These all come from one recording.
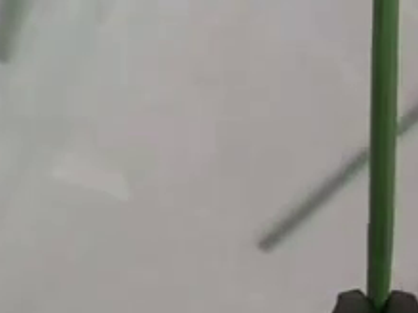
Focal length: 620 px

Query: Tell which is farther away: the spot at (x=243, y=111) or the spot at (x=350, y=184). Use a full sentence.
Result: Of the spot at (x=243, y=111) and the spot at (x=350, y=184), the one farther from the camera is the spot at (x=350, y=184).
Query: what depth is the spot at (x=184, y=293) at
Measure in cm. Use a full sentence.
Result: Relative to the camera, the spot at (x=184, y=293) sits at a depth of 33.0 cm.
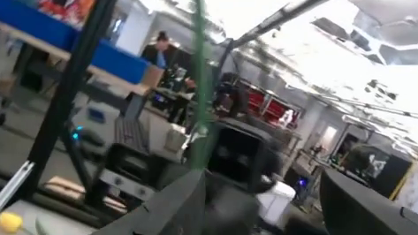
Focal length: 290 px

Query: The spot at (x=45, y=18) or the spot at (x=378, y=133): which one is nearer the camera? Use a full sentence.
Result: Of the spot at (x=45, y=18) and the spot at (x=378, y=133), the shallower in depth is the spot at (x=45, y=18).
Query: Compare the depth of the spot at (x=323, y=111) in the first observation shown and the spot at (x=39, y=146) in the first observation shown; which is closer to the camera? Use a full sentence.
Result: Of the spot at (x=39, y=146) in the first observation shown and the spot at (x=323, y=111) in the first observation shown, the one nearer the lens is the spot at (x=39, y=146) in the first observation shown.
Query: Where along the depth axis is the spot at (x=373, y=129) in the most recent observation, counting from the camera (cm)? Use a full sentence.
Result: From the lens, the spot at (x=373, y=129) in the most recent observation is about 461.1 cm away.
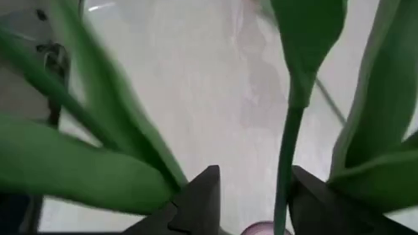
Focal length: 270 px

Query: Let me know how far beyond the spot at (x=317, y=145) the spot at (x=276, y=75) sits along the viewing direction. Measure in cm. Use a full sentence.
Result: Compared with the spot at (x=317, y=145), the spot at (x=276, y=75) is farther from the lens by 6.9 cm.
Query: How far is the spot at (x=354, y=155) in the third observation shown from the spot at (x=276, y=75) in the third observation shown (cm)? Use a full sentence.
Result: The real-world distance between the spot at (x=354, y=155) in the third observation shown and the spot at (x=276, y=75) in the third observation shown is approximately 30.8 cm.
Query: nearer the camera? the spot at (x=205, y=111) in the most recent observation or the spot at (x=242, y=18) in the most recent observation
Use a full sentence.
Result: When the spot at (x=205, y=111) in the most recent observation and the spot at (x=242, y=18) in the most recent observation are compared by distance to the camera, the closer is the spot at (x=205, y=111) in the most recent observation.
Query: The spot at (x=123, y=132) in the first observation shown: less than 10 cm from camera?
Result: no
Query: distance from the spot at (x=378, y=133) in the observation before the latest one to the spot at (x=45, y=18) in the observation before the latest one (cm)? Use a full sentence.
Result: The direct distance between the spot at (x=378, y=133) in the observation before the latest one and the spot at (x=45, y=18) in the observation before the latest one works out to 477.8 cm.
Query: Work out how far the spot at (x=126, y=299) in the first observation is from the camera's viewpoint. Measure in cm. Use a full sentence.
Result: The depth of the spot at (x=126, y=299) in the first observation is 31.6 cm.
